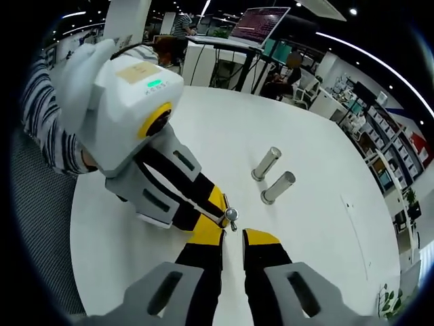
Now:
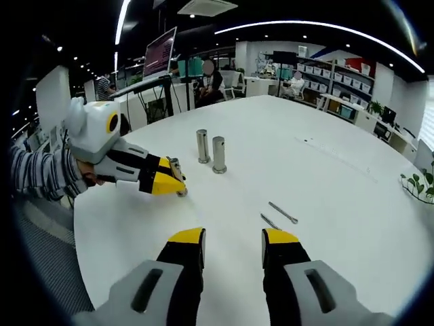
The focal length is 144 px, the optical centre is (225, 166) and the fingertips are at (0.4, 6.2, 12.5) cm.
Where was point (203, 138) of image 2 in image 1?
[273, 160]
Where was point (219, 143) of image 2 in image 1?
[286, 179]
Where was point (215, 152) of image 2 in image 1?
[276, 183]
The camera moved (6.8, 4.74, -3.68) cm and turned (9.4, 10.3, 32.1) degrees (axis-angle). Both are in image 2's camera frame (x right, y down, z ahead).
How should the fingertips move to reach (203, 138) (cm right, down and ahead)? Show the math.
Same point in image 1: (273, 160)
Lens distortion: small
Corrected for the turn = (273, 160) rotated by (-9.4, -10.3, -32.1) degrees = (243, 166)
Shift in x = 243 − 203 = 40 px
Pixels from centre = 243 − 225 = 18 px
Depth = (focal length × move right − pixels from centre × move ahead) / shift = (144 × 6.8 − 18 × (-3.68)) / 40 = (979.2 − (-66.24)) / 40 = 1045.44 / 40 = 26.1 cm
Right of the camera = (x − centre x) × depth / focal length = (203 − 225) × 26.1 / 144 = -4.0 cm
Down from the camera = (y − centre y) × depth / focal length = (138 − 166) × 26.1 / 144 = -5.1 cm
Offset = (right, down, depth) − fingertips = (-4.0, -5.1, 26.1) − (0.4, 6.2, 12.5) = (-4.4, -11.3, 13.6) cm
Between the fingers? no
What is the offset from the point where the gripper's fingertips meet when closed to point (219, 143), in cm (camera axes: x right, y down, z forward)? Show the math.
Same point in image 1: (286, 179)
Lens distortion: too large to triangulate
Depth by eye ≈ 22.5 cm
Right of the camera = (x − centre x) × depth / focal length = (219 − 225) × 22.5 / 144 = -0.9 cm
Down from the camera = (y − centre y) × depth / focal length = (143 − 166) × 22.5 / 144 = -3.6 cm
Offset = (right, down, depth) − fingertips = (-0.9, -3.6, 22.5) − (0.4, 6.2, 12.5) = (-1.3, -9.8, 10.0) cm
Between the fingers? no
